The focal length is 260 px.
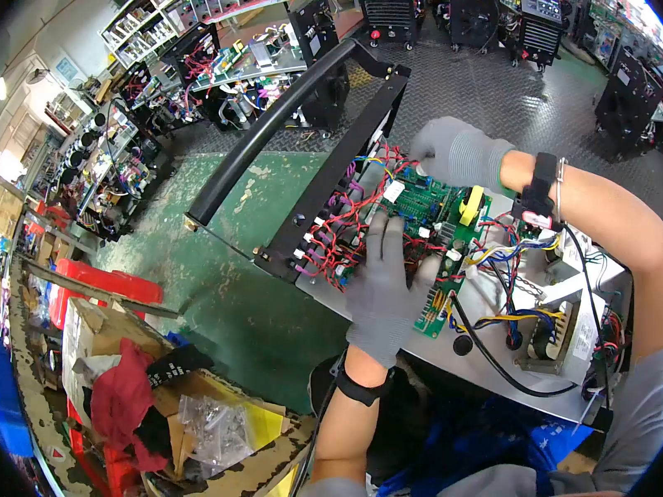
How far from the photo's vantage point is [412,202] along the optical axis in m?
0.383

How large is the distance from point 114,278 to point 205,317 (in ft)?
1.585

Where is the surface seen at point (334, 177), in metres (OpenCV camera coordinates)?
(0.003, -0.065, 0.228)

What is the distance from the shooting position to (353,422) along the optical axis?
25.3 centimetres

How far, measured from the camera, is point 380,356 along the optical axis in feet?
0.819

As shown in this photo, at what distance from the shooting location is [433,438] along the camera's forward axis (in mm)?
355

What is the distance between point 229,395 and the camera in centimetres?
40.3

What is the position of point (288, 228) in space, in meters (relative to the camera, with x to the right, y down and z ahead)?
(-0.037, -0.018, 0.222)

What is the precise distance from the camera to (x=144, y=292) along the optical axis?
0.898 m

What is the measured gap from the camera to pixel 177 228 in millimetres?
1092

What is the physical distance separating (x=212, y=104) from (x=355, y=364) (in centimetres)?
124.9

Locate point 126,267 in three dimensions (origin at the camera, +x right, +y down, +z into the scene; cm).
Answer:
(-119.2, 12.3, 112.8)

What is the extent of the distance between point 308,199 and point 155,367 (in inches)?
19.28

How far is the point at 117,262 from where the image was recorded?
1183 millimetres

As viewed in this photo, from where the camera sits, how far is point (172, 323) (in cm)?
91.5
